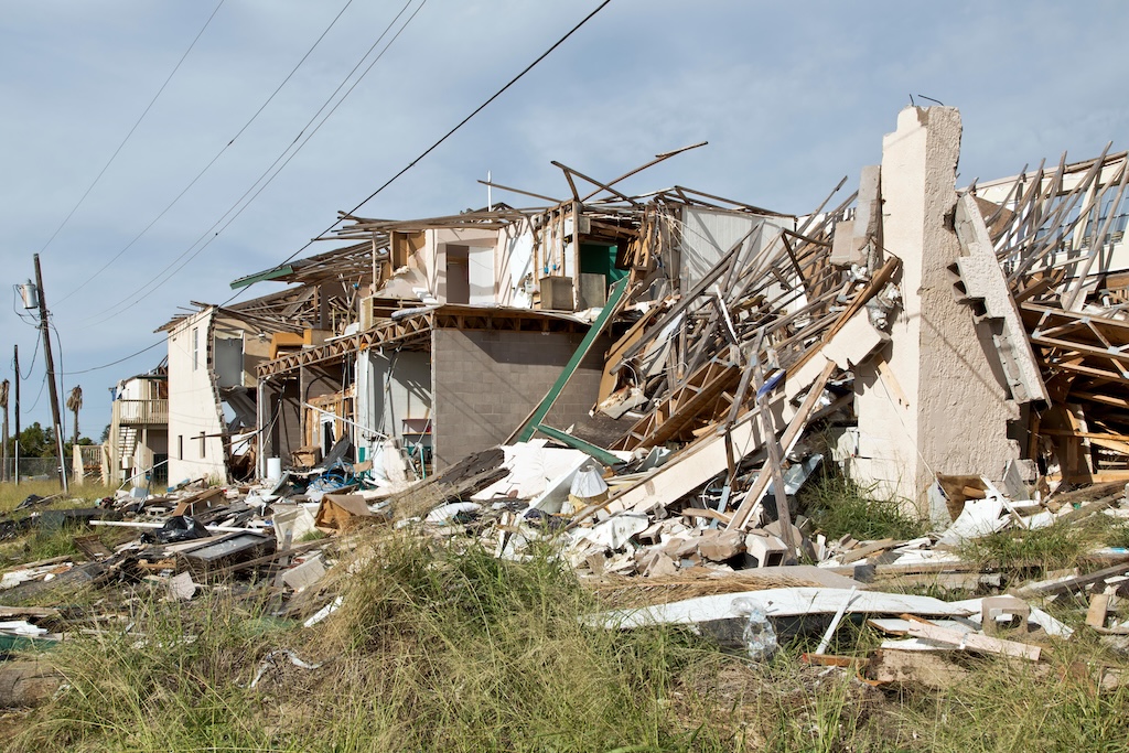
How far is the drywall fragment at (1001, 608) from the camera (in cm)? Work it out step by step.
Opposite edges: (981, 612), (1030, 612)
Actual size ≈ 29.6 cm
Apparent size = 1030 − 981 = 49 px
Focal length ≈ 850 px
Distance = focal length × actual size / apparent size = 850 × 29.6 / 49 = 513.5 cm
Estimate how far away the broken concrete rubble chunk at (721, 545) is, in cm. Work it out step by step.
Opposite edges: (697, 548), (744, 544)
Actual size ≈ 40.0 cm
Apparent size = √((744 − 697)² + (548 − 544)²) = 47 px
Distance = focal length × actual size / apparent size = 850 × 40.0 / 47 = 723.4 cm
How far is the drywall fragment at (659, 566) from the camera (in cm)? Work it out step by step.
Opposite edges: (637, 568), (675, 563)
Actual size ≈ 32.6 cm
Apparent size = √((675 − 637)² + (568 − 563)²) = 38 px
Distance = focal length × actual size / apparent size = 850 × 32.6 / 38 = 729.2 cm
